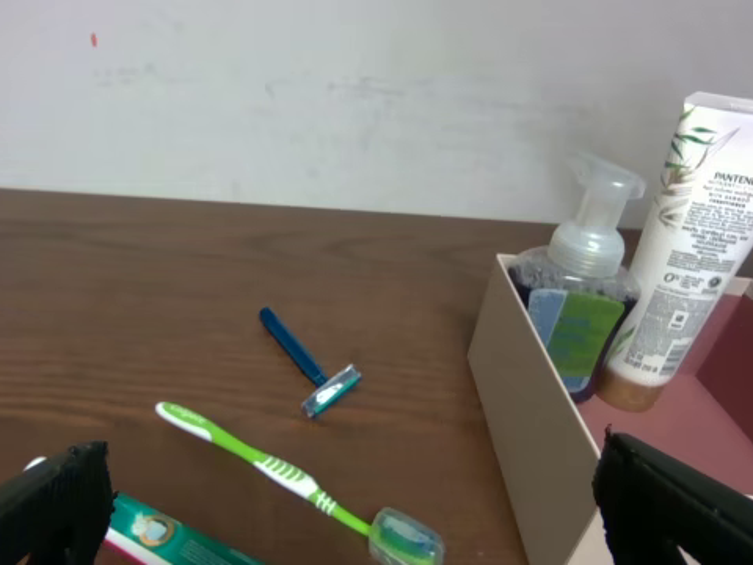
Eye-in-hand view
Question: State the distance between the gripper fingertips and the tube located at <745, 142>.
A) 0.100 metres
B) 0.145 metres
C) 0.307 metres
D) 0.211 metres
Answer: C)

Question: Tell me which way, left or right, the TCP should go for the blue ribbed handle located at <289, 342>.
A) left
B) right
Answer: A)

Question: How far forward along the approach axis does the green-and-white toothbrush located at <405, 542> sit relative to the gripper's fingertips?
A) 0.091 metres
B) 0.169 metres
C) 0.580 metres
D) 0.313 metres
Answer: A)

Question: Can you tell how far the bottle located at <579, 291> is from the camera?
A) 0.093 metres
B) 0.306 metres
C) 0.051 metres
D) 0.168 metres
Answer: B)

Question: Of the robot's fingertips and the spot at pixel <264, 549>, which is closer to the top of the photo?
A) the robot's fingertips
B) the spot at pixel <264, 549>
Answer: A)

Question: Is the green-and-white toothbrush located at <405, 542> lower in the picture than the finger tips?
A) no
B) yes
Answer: B)

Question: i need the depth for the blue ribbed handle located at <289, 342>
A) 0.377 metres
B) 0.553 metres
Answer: A)

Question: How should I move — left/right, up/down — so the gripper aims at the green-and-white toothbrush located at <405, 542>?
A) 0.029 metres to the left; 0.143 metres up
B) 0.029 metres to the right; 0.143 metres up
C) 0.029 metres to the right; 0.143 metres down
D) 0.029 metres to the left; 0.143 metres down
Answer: C)

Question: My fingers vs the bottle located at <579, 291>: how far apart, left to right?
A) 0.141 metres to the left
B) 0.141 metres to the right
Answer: B)

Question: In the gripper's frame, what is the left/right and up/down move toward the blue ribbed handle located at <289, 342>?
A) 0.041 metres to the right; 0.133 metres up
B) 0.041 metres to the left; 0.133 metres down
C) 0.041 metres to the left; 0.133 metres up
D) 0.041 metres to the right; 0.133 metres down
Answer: B)

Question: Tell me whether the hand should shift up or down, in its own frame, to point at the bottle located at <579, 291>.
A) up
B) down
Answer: B)

